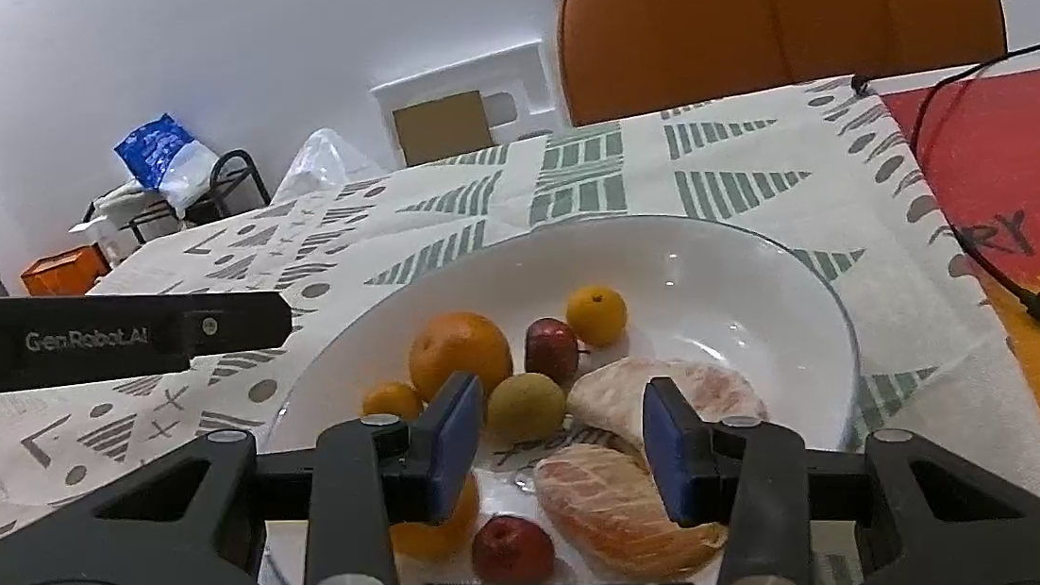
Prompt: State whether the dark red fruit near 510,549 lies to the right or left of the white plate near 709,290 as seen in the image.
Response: Left.

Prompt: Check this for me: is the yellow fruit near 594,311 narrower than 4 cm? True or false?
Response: True.

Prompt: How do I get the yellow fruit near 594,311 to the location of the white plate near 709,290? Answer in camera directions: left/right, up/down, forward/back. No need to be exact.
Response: Right: 4 cm, up: 1 cm, back: 1 cm.

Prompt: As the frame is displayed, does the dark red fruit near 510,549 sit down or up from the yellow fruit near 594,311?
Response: Down.

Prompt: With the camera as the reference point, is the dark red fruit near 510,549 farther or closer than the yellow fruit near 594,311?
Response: Closer.

